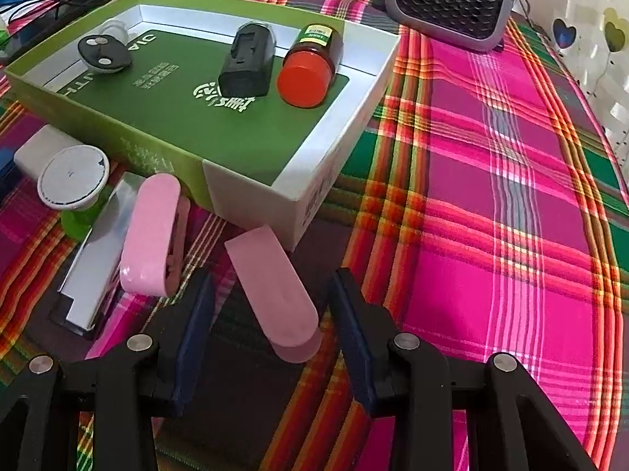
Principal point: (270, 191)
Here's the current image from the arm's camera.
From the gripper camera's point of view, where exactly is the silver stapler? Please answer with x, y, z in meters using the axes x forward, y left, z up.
(0.122, 0.070, -0.029)

